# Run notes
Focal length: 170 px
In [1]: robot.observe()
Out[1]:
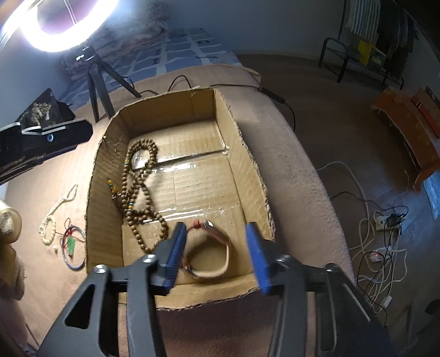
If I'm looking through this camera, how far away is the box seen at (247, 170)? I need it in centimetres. 16.5 centimeters
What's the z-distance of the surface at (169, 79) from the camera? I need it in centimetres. 37.6 centimeters
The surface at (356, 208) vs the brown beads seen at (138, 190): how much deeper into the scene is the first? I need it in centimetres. 28.5 centimeters
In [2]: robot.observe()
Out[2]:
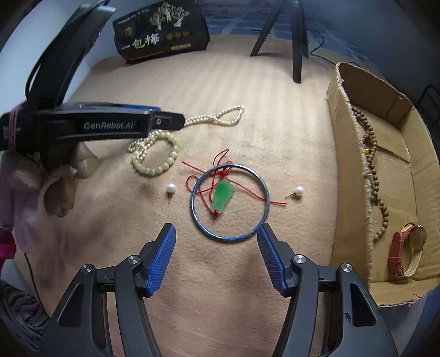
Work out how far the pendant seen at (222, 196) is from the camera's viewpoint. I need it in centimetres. 14.9 centimeters
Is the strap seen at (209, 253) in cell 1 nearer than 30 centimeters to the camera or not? yes
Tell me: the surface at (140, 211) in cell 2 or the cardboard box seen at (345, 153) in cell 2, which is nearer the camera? the cardboard box seen at (345, 153) in cell 2
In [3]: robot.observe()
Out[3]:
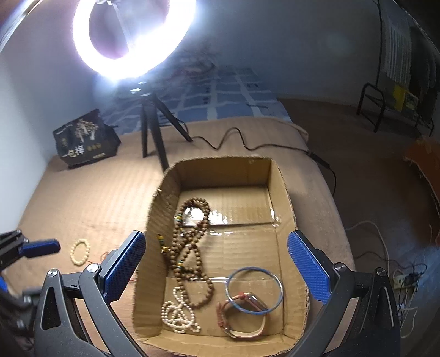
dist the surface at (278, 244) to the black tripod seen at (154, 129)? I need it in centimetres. 29.4 centimeters
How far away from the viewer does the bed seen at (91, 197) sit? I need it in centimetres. 32.4 centimeters
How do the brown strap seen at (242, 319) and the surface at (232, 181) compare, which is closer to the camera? the brown strap seen at (242, 319)
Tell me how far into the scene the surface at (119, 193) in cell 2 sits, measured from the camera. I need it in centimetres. 16.8 centimeters
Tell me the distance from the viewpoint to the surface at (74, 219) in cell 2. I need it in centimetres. 16.5 centimeters
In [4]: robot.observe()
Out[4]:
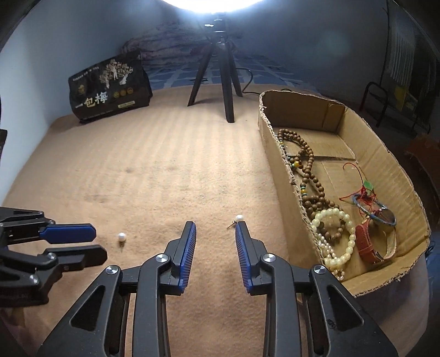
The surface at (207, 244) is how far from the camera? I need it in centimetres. 14.3 centimeters
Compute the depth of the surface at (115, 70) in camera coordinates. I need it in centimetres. 28.6 centimeters
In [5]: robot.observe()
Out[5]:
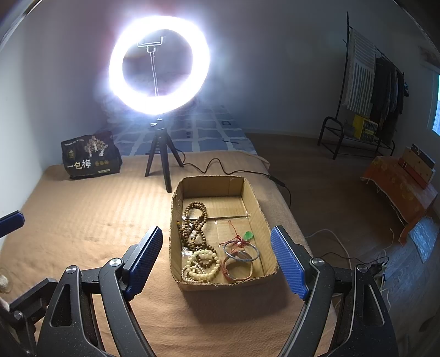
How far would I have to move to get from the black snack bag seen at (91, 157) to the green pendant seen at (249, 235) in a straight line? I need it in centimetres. 55.8 centimeters
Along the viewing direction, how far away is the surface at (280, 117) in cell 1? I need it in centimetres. 28.6 centimeters
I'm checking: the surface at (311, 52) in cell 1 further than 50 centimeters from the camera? yes
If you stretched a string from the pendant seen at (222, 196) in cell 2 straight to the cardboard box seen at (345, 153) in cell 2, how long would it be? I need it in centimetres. 12.0 centimeters
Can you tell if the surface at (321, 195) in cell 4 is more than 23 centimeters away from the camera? no
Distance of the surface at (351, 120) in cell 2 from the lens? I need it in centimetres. 9.6 centimeters
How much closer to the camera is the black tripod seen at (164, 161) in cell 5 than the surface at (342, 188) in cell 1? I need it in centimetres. 9.5 centimeters
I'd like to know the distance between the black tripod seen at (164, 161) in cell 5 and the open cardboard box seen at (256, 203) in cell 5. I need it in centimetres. 26.6 centimeters
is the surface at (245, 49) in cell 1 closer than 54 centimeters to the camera no
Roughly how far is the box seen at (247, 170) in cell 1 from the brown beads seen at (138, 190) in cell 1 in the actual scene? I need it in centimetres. 14.5 centimeters
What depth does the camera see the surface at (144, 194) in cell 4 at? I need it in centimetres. 18.4 centimeters
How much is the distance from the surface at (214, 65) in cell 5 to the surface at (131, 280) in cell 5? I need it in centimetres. 172.3 centimeters
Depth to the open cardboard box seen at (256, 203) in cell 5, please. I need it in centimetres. 35.1 centimeters
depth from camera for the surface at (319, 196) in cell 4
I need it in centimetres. 15.7 centimeters
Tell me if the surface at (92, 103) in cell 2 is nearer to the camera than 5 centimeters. no
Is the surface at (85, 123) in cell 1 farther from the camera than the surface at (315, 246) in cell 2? no
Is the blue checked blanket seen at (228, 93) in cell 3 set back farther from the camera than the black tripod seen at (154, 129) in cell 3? yes
